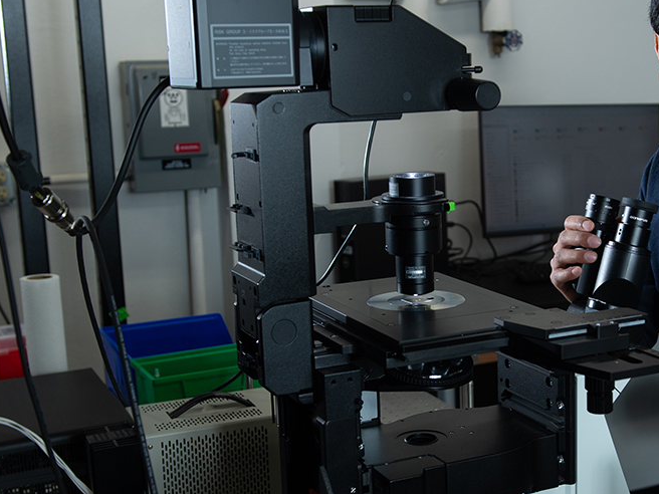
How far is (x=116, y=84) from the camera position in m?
2.72

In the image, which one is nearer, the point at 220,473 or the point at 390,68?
the point at 390,68

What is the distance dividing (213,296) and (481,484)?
2104 millimetres

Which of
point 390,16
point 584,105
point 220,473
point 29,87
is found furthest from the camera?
point 584,105

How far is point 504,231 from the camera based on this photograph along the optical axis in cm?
270

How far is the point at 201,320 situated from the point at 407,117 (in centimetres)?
102

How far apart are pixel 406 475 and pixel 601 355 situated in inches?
8.9

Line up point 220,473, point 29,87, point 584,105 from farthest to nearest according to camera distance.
point 584,105, point 29,87, point 220,473

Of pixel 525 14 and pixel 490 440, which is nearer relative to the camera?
pixel 490 440

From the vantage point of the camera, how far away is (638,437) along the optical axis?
270 centimetres

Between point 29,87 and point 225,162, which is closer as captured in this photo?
point 29,87

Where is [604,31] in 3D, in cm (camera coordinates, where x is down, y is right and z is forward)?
(-75, 95, 298)

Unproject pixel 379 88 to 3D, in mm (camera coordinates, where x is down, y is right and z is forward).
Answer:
(-160, 51, 897)

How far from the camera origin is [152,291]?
2.89 meters

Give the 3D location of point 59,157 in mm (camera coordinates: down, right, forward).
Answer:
(-263, -783, 2724)

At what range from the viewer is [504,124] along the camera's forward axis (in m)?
2.62

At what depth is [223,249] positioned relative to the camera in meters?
2.90

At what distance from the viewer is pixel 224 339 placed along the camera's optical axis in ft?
7.09

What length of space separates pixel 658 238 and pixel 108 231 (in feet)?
4.94

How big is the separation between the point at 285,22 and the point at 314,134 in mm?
1757

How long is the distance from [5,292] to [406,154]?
126 cm

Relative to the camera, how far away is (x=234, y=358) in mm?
1631

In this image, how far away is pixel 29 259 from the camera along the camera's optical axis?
223 centimetres
